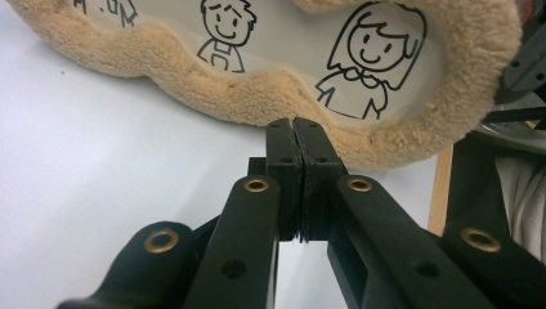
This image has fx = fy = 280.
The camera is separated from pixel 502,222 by 24.3 centimeters.
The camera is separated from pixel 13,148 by 16.1 centimeters.
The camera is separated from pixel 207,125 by 19.6 centimeters.
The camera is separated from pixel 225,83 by 18.4 centimeters.
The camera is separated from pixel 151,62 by 17.9 centimeters.
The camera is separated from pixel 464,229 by 6.2 centimeters.
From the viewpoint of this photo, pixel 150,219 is 15.6 centimeters away.
